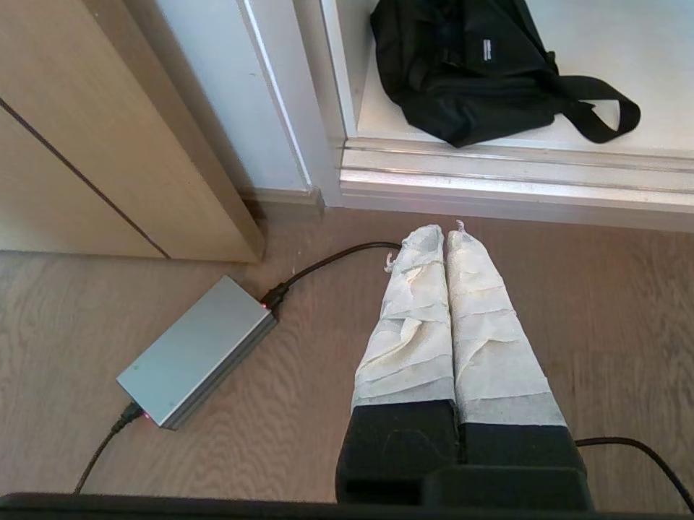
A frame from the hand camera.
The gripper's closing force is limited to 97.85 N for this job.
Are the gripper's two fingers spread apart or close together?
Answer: The two fingers are close together.
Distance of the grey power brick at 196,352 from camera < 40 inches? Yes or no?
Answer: yes
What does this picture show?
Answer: A view down past a gripper with cloth- or tape-wrapped fingers to a wood-look floor, with a silver-grey box on cables, a light wooden panel and a black bag on a white surface.
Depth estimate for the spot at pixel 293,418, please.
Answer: 27.7 inches
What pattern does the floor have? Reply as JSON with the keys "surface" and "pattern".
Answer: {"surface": "floor", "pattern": "wood grain"}
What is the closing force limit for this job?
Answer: The closing force limit is 97.85 N.
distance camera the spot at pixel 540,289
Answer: 29.2 inches
